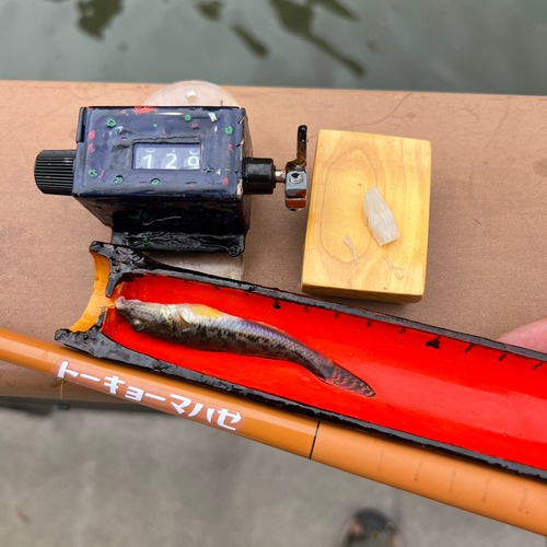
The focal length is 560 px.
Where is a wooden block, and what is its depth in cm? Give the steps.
Position in the image: (346, 218)
Endpoints: (361, 297), (372, 135)
Size in pixels = sqrt((372 - 361)^2 + (297 - 135)^2) = 162 px
Actual size ≈ 5.1 cm
Depth = focal length * actual size / size in pixels = 560 * 5.1 / 162 = 17.6 cm
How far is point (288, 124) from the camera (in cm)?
21.4
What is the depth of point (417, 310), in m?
0.195
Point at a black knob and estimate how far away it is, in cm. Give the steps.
Position in the image: (55, 171)
Endpoints: (54, 193), (56, 150)
Size in pixels = sqrt((56 - 54)^2 + (193 - 150)^2) = 43 px
Actual size ≈ 1.3 cm
Depth = focal length * actual size / size in pixels = 560 * 1.3 / 43 = 16.9 cm
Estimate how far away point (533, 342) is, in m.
0.179
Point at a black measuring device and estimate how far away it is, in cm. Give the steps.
Position in the image: (170, 174)
Endpoints: (36, 163), (305, 187)
Size in pixels = sqrt((305 - 36)^2 + (187 - 163)^2) = 270 px
Actual size ≈ 7.8 cm
Depth = focal length * actual size / size in pixels = 560 * 7.8 / 270 = 16.2 cm
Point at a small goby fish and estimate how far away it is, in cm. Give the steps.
Position in the image: (232, 338)
Endpoints: (116, 303), (374, 393)
Size in pixels = sqrt((374 - 116)^2 + (393 - 303)^2) = 273 px
Actual size ≈ 8.6 cm
Depth = focal length * actual size / size in pixels = 560 * 8.6 / 273 = 17.6 cm
